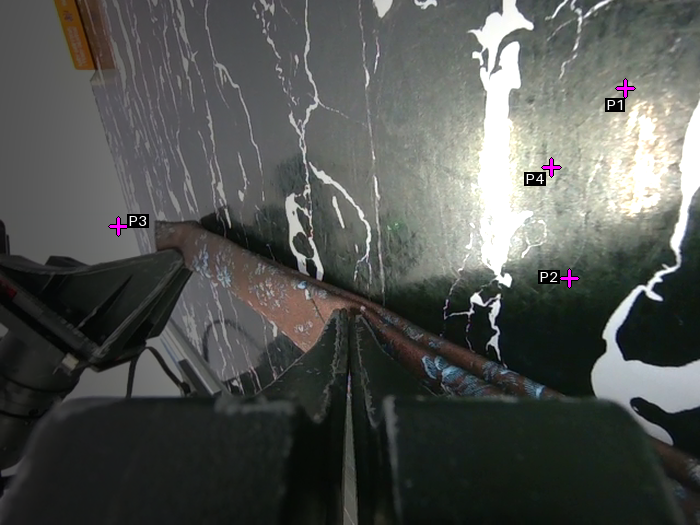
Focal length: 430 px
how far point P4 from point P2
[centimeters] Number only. 2.2
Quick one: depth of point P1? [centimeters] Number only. 6.7
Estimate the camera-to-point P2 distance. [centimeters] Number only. 8.4
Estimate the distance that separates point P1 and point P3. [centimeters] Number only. 72.6
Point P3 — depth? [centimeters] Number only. 66.4
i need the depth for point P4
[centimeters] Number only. 8.0
